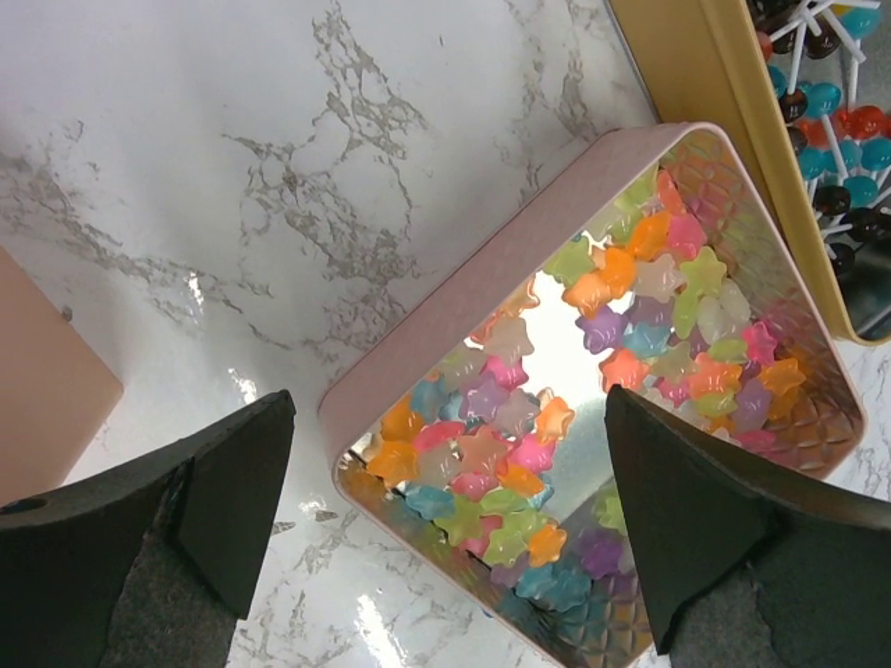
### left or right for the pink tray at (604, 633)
Right.

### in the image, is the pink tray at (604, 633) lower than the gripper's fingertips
Yes.

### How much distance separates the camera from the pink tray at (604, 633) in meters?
0.247 m.

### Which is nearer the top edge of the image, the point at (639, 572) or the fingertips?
The fingertips.

